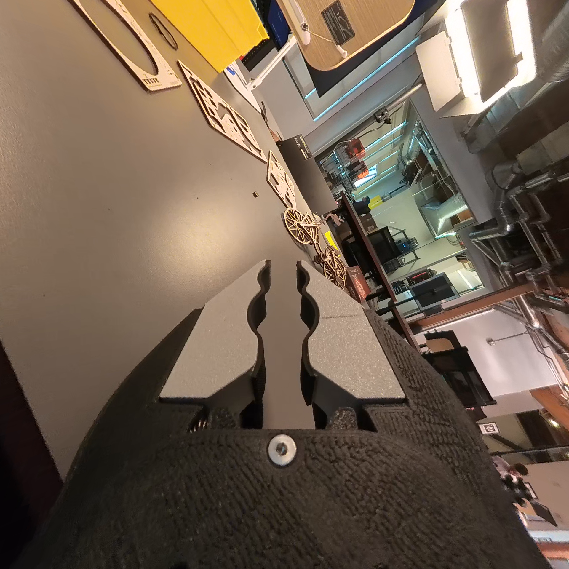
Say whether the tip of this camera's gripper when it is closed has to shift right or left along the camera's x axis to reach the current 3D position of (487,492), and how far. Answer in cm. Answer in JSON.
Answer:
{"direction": "right", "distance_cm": 4.0}

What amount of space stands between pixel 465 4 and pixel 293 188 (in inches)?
17.40

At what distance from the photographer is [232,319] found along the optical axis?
0.091 meters

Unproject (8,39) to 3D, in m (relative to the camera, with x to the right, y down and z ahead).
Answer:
(-0.137, -0.122, 0.118)

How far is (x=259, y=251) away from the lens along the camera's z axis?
0.843 feet

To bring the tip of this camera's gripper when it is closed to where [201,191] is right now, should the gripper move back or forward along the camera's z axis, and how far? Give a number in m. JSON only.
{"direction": "forward", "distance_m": 0.057}

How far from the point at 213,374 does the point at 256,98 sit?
2.619 feet

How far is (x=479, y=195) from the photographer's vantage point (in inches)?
165.95

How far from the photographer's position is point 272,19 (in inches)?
50.18

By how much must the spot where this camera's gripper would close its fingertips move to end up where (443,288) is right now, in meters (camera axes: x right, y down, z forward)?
(1.329, 0.045, 1.846)

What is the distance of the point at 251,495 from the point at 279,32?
77.07 inches

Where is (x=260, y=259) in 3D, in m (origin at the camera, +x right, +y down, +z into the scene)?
(-0.025, -0.026, 0.249)

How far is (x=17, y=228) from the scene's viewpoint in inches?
3.51

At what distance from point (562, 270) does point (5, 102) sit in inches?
230.52

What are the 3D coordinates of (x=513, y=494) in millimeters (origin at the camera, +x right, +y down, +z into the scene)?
(2237, 2049, 2330)

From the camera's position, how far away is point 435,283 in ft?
6.703

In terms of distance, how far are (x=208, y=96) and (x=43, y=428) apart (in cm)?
39.4

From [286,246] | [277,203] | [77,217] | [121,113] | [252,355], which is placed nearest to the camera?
[252,355]

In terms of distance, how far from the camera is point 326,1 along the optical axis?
0.463 meters

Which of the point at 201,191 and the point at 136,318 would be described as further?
the point at 201,191

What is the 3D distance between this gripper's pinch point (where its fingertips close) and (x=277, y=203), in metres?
0.267

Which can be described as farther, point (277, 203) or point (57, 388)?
point (277, 203)

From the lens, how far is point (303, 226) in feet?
1.310

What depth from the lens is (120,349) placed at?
10.1cm

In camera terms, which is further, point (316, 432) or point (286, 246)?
point (286, 246)

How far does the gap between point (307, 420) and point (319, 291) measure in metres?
0.141

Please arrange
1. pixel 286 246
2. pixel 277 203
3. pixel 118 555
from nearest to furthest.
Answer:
1. pixel 118 555
2. pixel 286 246
3. pixel 277 203
